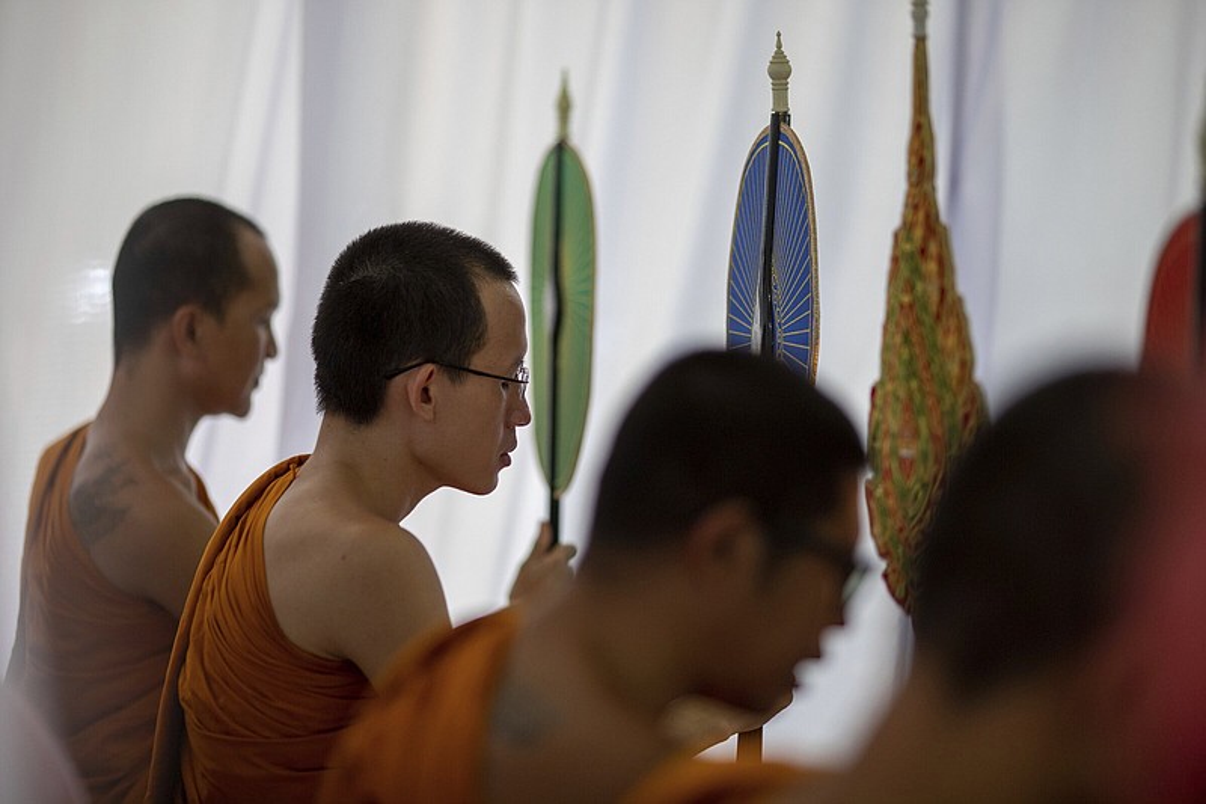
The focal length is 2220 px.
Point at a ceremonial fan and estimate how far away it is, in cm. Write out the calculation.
Position in the image: (775, 257)
Edge pixels: (757, 757), (781, 39)
Size in pixels = √((781 - 757)² + (757 - 39)²) = 718 px
Real size ≈ 70.6 cm
Depth = focal length · real size / size in pixels = 2220 · 70.6 / 718 = 218.3 cm
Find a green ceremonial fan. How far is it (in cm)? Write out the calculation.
Position in the image: (561, 308)
Edge pixels: (557, 539), (566, 82)
Size in pixels = √((566 - 557)² + (539 - 82)²) = 457 px
Real size ≈ 57.1 cm
Depth = focal length · real size / size in pixels = 2220 · 57.1 / 457 = 277.4 cm
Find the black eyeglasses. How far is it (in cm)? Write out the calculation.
Position in the image: (502, 379)
Edge pixels: (389, 371), (528, 379)
Size in pixels = √((528 - 389)² + (379 - 371)²) = 139 px
Real size ≈ 13.1 cm
Depth = focal length · real size / size in pixels = 2220 · 13.1 / 139 = 209.2 cm
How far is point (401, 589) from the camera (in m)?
1.89
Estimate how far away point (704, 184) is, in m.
2.76
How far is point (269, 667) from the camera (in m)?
1.96
